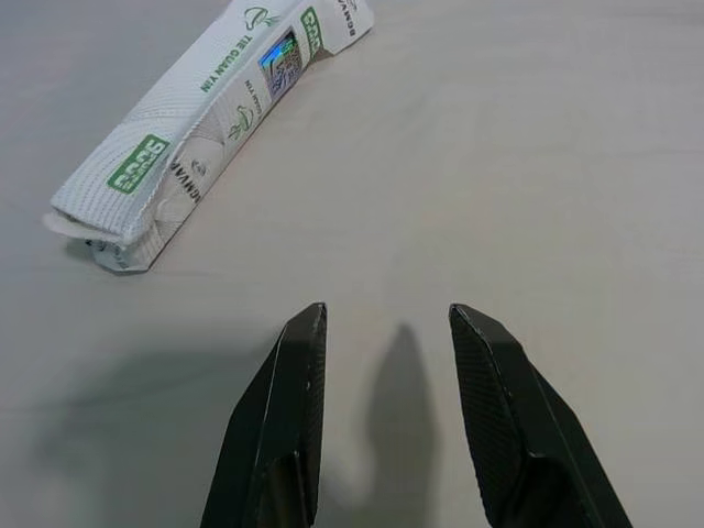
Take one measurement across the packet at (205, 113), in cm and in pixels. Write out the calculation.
Actual size: about 4.1 cm
Edge pixels: (163, 74), (241, 146)
Size in the image = sqrt((241 - 163)^2 + (146 - 74)^2) = 106 px
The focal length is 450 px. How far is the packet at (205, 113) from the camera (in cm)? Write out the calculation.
Depth = focal length * actual size / size in the image = 450 * 4.1 / 106 = 17.4 cm
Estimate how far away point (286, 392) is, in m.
0.074
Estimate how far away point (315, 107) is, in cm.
20.2
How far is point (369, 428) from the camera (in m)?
0.128
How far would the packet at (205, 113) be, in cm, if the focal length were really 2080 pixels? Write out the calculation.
Depth = focal length * actual size / size in the image = 2080 * 4.1 / 106 = 80.5 cm
